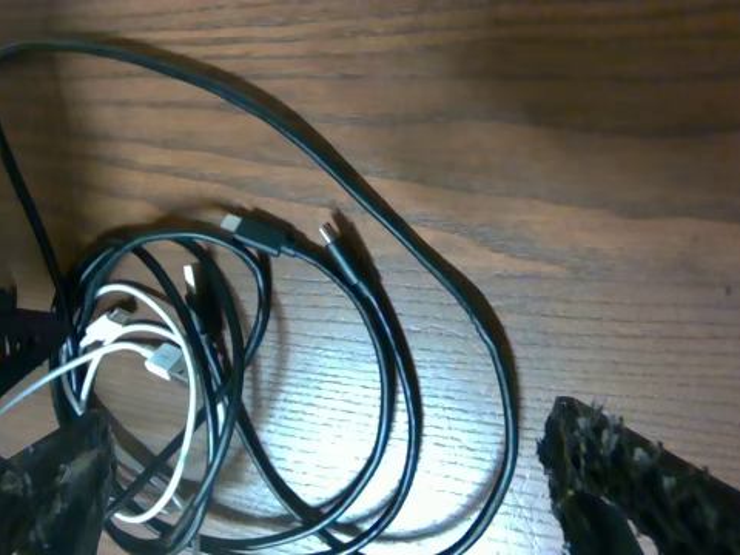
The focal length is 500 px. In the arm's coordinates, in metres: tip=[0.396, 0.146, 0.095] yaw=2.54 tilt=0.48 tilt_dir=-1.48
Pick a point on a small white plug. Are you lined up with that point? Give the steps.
Small white plug: pixel (105, 326)
Where the gripper would land: (400, 349)
Offset right in the picture ≈ -0.140 m
Offset up in the picture ≈ 0.001 m
Picture right, in the arm's axes = (cos(yaw), sin(yaw)) = (cos(2.54), sin(2.54)) = (-0.824, 0.566)
Picture up, in the arm's axes = (-sin(yaw), cos(yaw)) = (-0.566, -0.824)
Move = offset right × picture right + offset up × picture up = -0.140 × (-0.824, 0.566) + 0.001 × (-0.566, -0.824) = (0.115, -0.080) m
Target = tip + move = (0.396, 0.146) + (0.115, -0.080) = (0.511, 0.066) m
Distance to move = √(0.115² + (-0.080)²) = 0.140 m
Lined up (within 0.02 m)? 0.140 ≥ 0.02, so no
